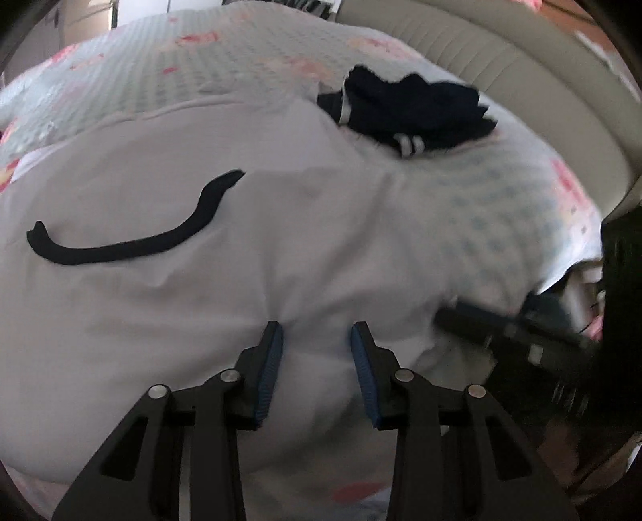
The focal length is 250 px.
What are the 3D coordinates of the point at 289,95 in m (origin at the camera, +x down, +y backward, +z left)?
(-0.227, -0.273, 0.035)

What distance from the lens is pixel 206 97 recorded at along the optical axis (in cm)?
22.4

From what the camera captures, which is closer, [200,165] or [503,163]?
[200,165]

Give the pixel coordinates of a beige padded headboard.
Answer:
(522, 80)

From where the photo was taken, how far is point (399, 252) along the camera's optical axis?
5.80 inches

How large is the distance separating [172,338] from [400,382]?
99mm

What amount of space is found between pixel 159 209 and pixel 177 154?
64 millimetres

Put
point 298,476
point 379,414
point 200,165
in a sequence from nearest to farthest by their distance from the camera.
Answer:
1. point 379,414
2. point 298,476
3. point 200,165

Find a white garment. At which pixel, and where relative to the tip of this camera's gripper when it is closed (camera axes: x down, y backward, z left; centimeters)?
(181,313), offset (-1.2, 2.4, 6.5)

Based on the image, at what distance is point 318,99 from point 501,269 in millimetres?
301

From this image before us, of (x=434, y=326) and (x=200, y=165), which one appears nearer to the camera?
(x=434, y=326)

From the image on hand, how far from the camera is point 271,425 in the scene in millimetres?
99

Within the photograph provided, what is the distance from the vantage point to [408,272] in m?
0.142

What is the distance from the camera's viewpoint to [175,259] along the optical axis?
0.117 m

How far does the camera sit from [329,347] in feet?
0.400

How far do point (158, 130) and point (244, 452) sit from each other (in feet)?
0.869

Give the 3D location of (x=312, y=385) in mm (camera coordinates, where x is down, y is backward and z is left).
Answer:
(57, -110, 1)

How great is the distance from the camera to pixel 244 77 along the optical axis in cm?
28.3

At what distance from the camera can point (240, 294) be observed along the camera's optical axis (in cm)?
12.1
